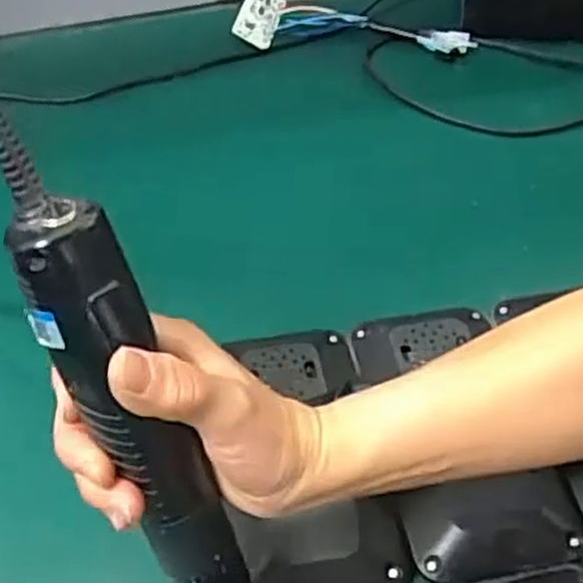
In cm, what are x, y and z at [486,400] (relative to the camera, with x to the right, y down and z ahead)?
(7.9, 4.3, 33.2)

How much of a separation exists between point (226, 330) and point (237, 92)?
209mm

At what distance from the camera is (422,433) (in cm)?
32.9

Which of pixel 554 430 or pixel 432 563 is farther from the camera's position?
pixel 432 563

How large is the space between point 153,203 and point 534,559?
1.189ft

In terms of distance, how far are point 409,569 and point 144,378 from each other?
0.223m

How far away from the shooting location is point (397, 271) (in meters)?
0.624

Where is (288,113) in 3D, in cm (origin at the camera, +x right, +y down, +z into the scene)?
(-0.3, -15.3, 64.7)

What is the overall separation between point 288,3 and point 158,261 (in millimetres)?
312

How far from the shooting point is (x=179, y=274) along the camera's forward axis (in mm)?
603

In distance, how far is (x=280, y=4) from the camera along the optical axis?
735 mm

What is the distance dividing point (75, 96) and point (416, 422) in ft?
1.557

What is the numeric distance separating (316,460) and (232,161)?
35.9 centimetres

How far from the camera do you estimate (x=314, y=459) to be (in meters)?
0.314

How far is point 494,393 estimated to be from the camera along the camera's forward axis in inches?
13.08

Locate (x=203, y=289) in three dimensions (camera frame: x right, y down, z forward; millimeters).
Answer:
(-71, -3, 609)

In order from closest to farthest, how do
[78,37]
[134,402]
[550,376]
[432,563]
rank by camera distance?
[134,402]
[550,376]
[432,563]
[78,37]

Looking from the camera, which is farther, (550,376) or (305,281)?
(305,281)

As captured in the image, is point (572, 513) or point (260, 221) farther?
point (260, 221)

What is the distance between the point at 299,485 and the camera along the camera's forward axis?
0.314m

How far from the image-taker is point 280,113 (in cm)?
64.6

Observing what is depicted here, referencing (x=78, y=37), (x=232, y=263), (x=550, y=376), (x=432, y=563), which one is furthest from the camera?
(x=78, y=37)

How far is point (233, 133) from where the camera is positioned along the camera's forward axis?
63.2 centimetres
